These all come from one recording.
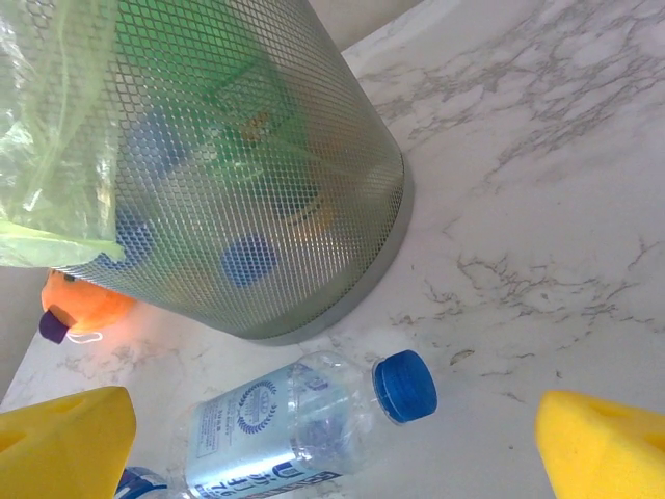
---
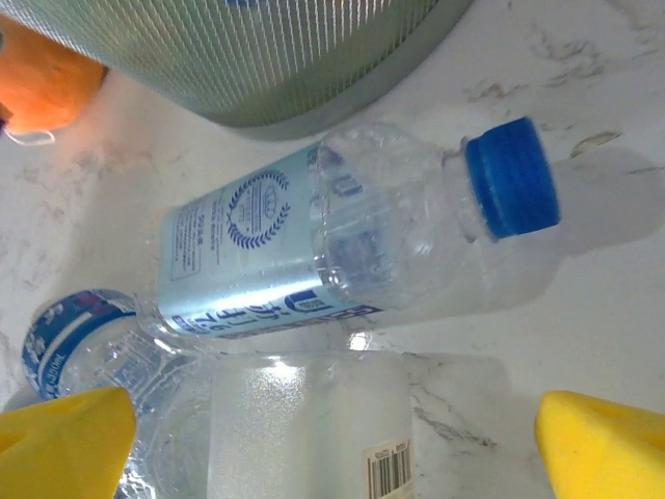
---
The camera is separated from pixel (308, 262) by 122 mm.
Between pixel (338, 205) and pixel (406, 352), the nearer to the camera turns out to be pixel (338, 205).
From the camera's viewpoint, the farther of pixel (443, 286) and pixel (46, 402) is pixel (443, 286).
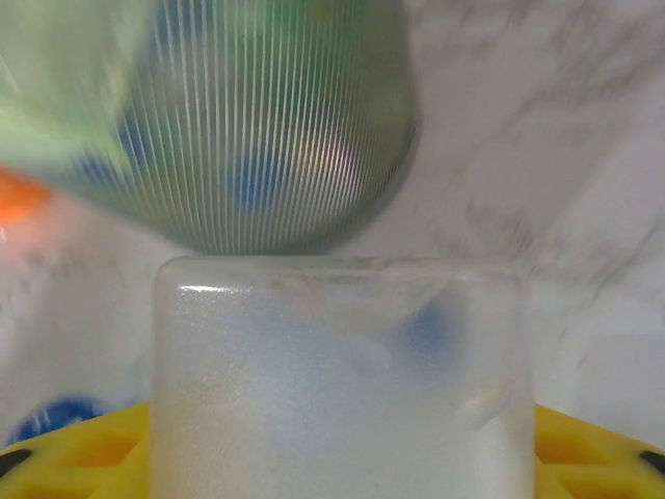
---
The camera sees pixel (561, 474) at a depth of 59 mm.
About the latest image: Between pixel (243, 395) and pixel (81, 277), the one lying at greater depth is pixel (81, 277).
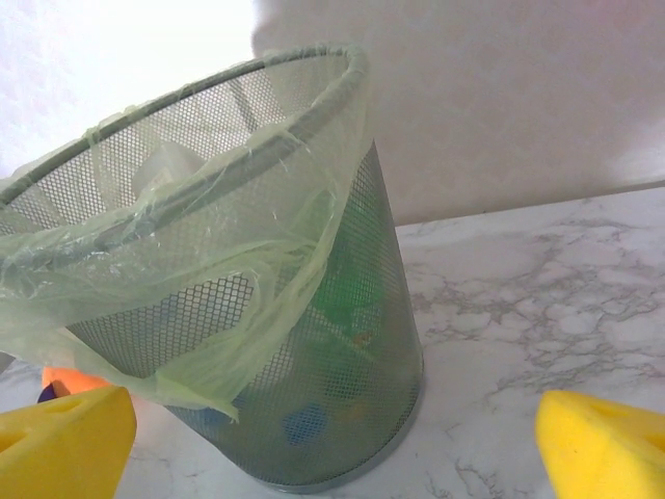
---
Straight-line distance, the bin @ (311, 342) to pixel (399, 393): 123 mm.
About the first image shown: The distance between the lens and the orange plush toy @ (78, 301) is 422 mm.
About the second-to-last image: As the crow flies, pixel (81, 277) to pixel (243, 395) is 340 mm.
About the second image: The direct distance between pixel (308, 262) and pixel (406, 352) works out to 61 mm.
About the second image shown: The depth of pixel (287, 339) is 190 mm.
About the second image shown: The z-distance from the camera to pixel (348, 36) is 156 mm.
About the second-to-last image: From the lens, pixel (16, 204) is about 354 mm away.
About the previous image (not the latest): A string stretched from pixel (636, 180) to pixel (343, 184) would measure 159 mm.
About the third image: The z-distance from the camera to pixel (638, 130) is 228 mm.
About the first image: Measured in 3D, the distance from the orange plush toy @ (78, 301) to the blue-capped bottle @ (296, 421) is 333 mm.
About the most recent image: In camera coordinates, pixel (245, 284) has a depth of 193 mm.
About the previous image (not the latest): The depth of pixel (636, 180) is 219 mm.
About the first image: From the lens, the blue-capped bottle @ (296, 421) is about 200 mm away.
